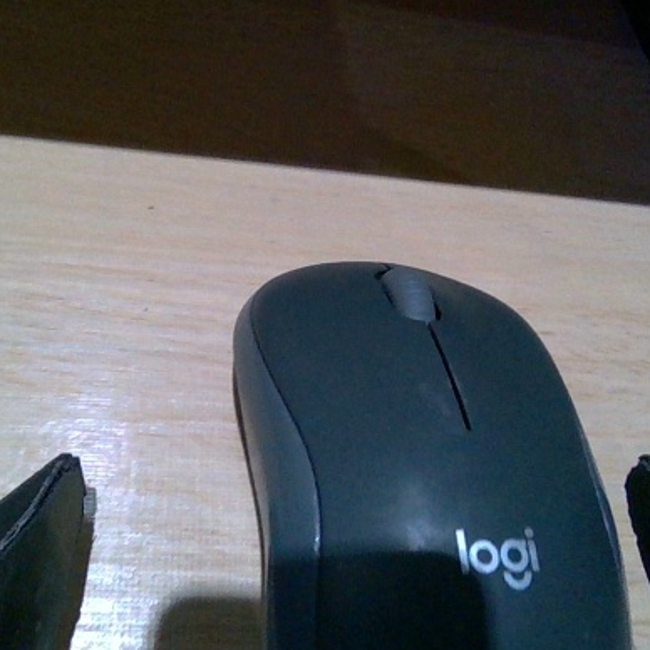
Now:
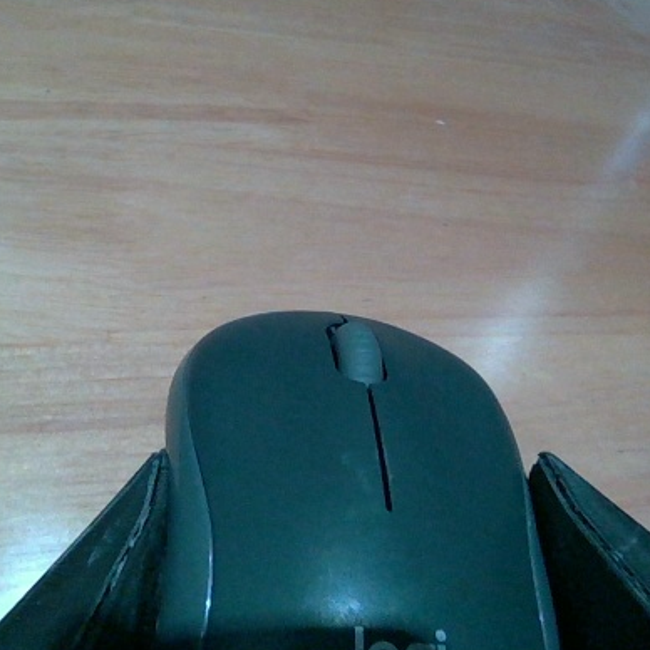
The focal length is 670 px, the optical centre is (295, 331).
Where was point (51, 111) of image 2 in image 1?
out of view
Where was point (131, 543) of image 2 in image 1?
on the gripper
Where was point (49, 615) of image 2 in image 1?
on the gripper
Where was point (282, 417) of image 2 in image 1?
moved
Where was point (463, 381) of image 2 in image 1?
on the gripper
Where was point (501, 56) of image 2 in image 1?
out of view
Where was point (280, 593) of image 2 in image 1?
moved
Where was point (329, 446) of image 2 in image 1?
moved
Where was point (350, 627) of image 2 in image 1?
moved
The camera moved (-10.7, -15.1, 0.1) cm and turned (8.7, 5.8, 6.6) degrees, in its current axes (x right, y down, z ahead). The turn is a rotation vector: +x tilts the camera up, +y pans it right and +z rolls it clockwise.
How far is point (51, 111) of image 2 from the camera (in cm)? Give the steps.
In image 1: out of view, so can't triangulate
Depth ≈ 19.7 cm
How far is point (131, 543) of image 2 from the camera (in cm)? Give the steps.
In image 1: it moves with the camera, so can't triangulate
Depth ≈ 7.9 cm
